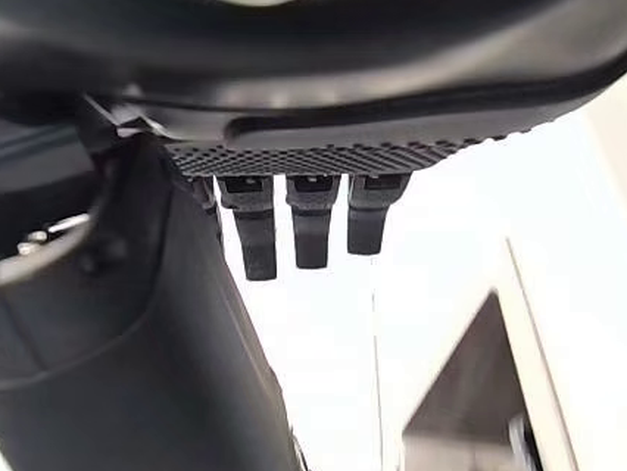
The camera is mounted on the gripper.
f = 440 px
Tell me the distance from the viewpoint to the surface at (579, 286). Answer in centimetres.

18.3

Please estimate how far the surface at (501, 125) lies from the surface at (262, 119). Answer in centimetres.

3.4

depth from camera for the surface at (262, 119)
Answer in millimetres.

61

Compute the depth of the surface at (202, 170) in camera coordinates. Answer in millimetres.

84

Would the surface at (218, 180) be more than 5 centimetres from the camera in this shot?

yes

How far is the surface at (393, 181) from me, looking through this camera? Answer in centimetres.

11.9

